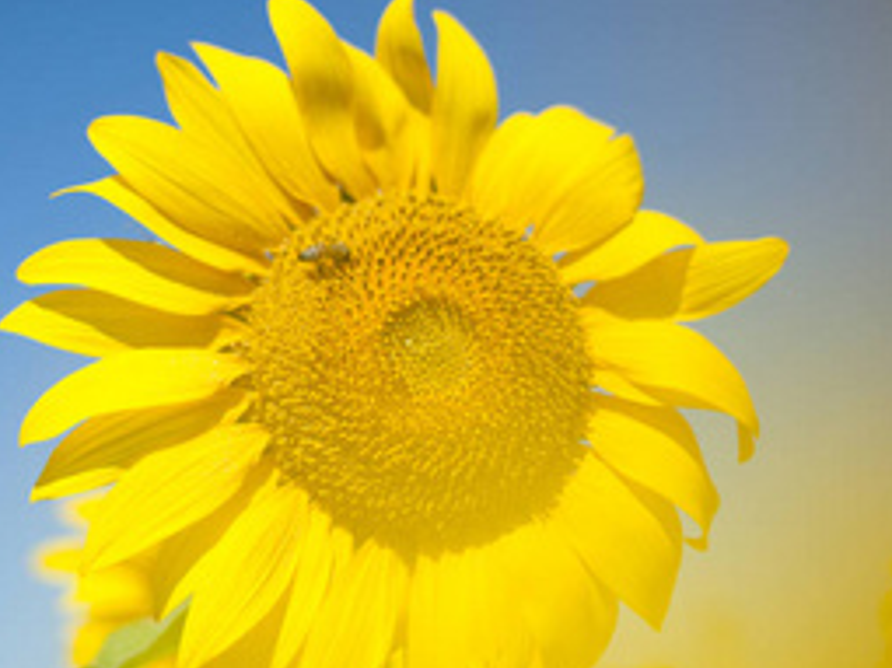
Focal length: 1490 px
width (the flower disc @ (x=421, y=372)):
9.1 cm
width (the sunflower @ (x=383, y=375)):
19.4 cm
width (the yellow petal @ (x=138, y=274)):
1.5 cm
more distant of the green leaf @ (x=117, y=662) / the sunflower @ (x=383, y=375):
The sunflower
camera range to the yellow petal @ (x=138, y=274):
39.1 cm
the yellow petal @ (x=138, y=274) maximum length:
6.0 cm
